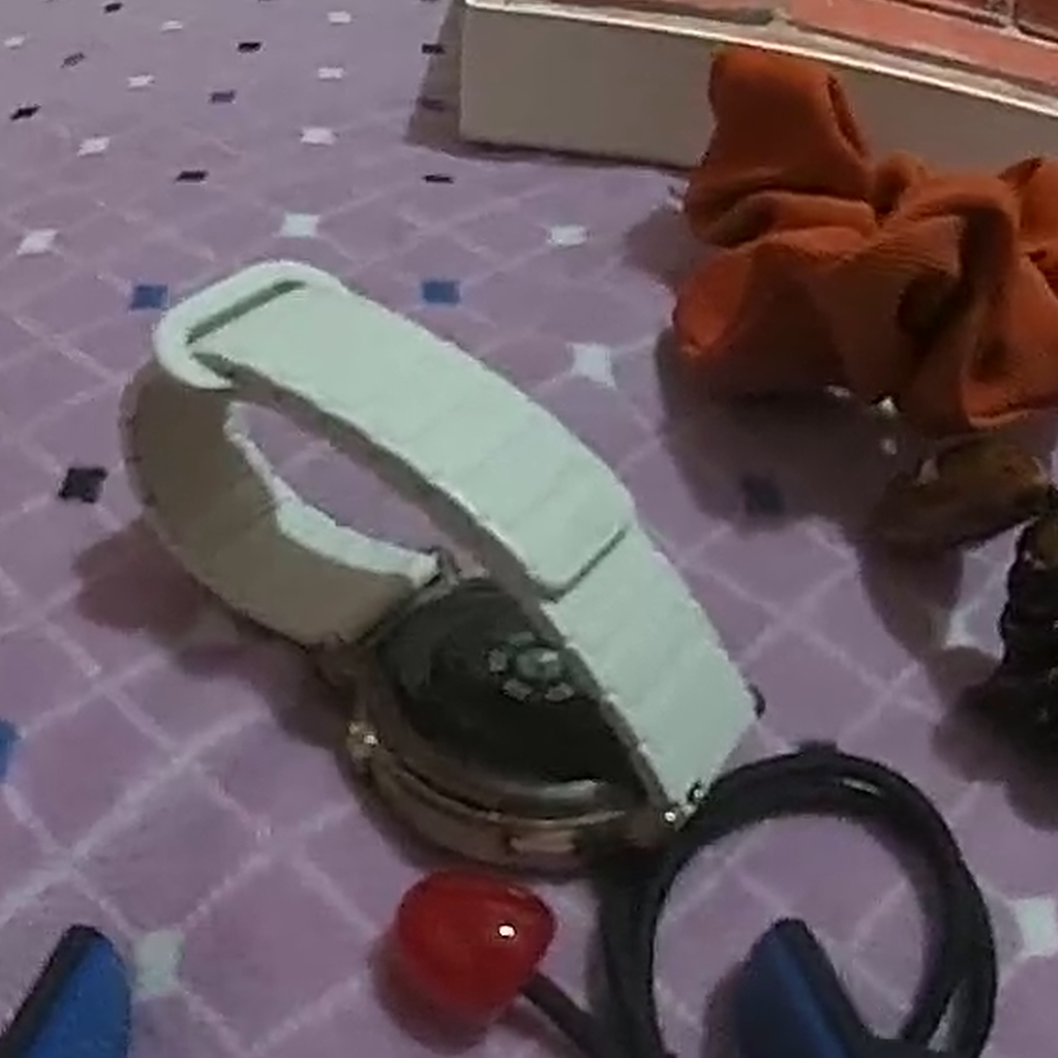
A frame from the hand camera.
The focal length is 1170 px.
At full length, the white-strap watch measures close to 8.1 centimeters.
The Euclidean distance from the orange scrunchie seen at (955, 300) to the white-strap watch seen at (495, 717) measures 9.0 centimeters.
